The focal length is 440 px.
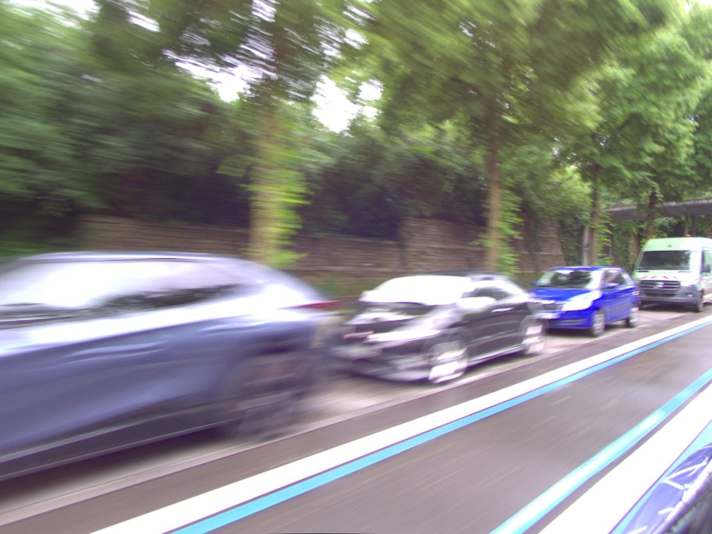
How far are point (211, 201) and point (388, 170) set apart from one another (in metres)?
6.13

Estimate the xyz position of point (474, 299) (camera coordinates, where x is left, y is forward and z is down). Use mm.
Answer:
(-1581, 6102, 419)

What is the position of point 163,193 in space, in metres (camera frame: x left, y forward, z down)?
(5.52, 12.24, -2.02)

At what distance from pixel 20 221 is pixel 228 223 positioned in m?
5.65

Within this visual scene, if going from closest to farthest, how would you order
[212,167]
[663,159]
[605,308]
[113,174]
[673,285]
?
1. [605,308]
2. [113,174]
3. [212,167]
4. [673,285]
5. [663,159]

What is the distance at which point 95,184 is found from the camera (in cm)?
1100

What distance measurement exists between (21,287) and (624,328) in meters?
11.9

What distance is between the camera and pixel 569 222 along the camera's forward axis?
30904mm

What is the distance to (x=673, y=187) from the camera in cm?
2249

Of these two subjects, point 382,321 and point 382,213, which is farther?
point 382,213

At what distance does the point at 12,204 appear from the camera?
401 inches

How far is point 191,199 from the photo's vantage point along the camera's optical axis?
14.2 meters

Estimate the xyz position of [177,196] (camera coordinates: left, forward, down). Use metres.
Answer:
(5.31, 12.72, -2.03)

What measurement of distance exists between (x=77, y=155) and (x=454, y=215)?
54.1 ft

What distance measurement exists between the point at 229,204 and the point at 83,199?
5484mm

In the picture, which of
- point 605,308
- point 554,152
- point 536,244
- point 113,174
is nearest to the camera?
point 605,308

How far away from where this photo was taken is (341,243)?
16.3 metres

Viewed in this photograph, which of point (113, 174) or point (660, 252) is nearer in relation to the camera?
point (113, 174)

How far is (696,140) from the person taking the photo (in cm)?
1846

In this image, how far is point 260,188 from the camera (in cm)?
755

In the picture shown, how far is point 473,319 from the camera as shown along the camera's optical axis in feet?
20.2

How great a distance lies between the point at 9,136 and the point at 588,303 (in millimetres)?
12758

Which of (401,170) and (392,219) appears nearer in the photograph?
(401,170)
